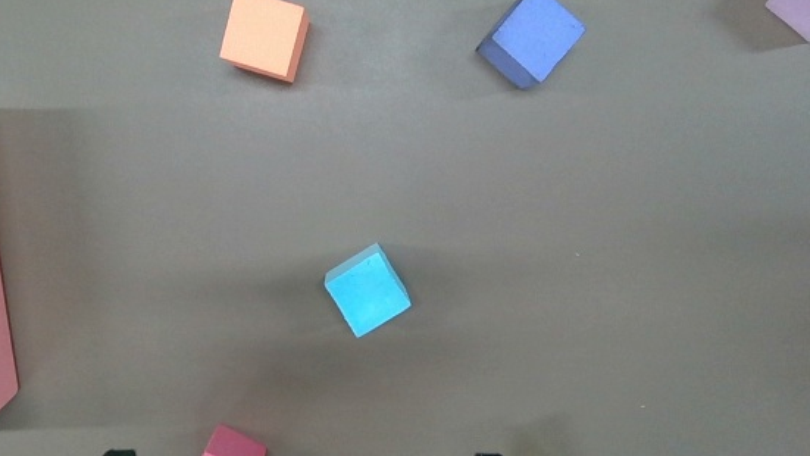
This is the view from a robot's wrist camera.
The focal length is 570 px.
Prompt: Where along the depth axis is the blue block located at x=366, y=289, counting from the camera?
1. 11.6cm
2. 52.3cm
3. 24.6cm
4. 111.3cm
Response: 2

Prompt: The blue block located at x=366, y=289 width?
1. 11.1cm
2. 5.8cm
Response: 2

